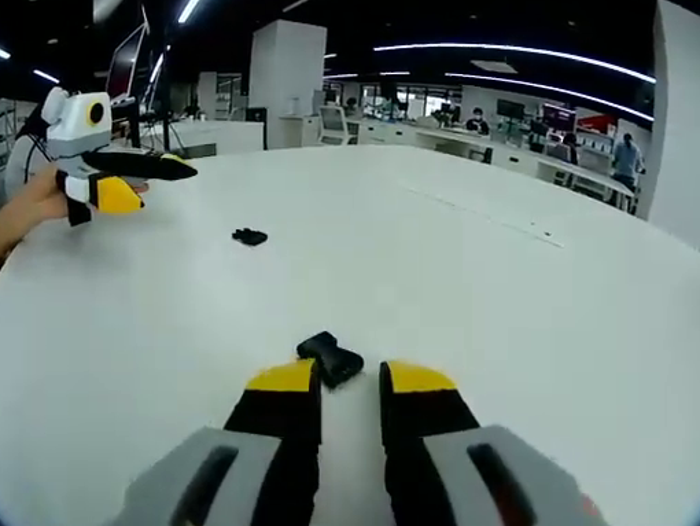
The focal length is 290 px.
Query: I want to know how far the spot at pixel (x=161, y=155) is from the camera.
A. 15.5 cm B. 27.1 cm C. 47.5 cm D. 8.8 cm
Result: B.
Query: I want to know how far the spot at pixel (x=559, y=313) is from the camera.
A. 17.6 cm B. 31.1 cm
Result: A.
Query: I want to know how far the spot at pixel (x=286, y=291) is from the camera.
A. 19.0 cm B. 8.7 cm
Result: A.
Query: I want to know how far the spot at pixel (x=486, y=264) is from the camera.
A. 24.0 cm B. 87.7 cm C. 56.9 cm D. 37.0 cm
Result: A.
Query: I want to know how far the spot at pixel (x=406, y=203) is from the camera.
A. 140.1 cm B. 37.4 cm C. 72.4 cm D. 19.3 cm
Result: B.
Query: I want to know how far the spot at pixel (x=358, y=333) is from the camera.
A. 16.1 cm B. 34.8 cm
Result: A.
